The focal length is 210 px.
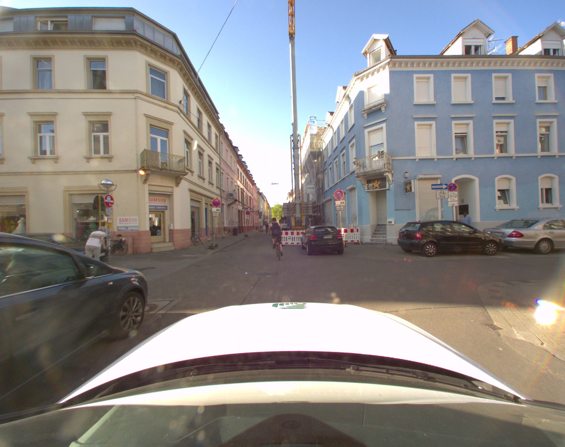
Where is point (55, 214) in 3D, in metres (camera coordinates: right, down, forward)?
(-12.90, -0.41, 11.83)

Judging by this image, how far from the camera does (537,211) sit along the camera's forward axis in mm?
12952

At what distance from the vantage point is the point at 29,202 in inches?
465

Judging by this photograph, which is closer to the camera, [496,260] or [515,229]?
[496,260]

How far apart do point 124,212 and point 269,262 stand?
940cm

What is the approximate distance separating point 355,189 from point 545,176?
36.8ft

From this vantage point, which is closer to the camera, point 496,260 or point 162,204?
point 496,260

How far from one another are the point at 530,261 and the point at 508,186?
907 cm

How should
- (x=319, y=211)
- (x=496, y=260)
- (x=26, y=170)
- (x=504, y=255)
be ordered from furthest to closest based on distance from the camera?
(x=319, y=211), (x=26, y=170), (x=504, y=255), (x=496, y=260)

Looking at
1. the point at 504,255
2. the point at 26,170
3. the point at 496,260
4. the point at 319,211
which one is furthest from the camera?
the point at 319,211

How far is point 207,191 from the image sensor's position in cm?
1906

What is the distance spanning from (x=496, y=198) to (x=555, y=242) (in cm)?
533

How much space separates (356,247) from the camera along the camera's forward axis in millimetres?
12278

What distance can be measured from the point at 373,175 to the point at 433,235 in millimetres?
5752

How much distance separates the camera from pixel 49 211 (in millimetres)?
11831

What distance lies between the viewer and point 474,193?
42.7 feet

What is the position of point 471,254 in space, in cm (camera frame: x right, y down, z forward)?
(765, 130, 873)

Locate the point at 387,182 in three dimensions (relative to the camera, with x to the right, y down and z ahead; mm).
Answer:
(6124, -2391, 12781)

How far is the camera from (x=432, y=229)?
27.8ft

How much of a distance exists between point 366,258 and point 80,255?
8.57 m

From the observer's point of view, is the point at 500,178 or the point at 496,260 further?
the point at 500,178

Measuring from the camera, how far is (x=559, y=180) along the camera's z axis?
13.0 metres

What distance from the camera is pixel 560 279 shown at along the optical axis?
4940mm
